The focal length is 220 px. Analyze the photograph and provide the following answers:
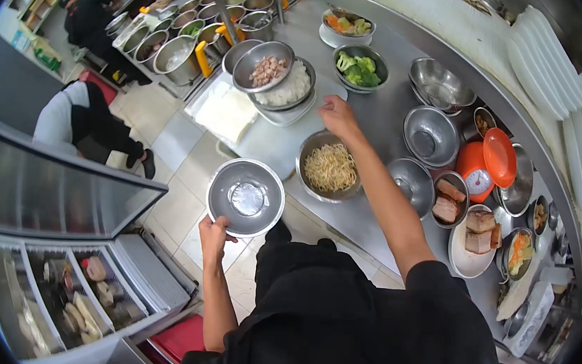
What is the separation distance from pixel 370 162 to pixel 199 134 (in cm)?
148.0

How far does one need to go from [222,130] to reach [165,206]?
1.142 metres

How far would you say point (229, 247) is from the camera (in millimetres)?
1343

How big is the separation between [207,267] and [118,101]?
2.180m

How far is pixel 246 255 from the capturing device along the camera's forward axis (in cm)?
131.1

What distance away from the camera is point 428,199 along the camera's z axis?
1.410 feet

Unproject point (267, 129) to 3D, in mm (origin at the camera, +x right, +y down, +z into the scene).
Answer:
(-65, -143, 580)

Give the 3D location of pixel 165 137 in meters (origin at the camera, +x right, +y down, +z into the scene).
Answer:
(-0.994, -0.337, 1.470)

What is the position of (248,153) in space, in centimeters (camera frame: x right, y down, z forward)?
(-11.4, -7.6, 56.7)

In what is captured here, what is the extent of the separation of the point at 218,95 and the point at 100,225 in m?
1.195

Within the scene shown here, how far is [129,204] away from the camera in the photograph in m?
1.037

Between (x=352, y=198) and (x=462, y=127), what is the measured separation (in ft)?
1.513

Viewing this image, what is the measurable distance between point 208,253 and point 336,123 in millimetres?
357

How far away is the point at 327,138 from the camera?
0.552m

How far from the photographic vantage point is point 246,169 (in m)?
0.503

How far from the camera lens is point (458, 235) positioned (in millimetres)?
482

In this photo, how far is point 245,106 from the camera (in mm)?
582

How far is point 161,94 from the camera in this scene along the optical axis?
1514mm
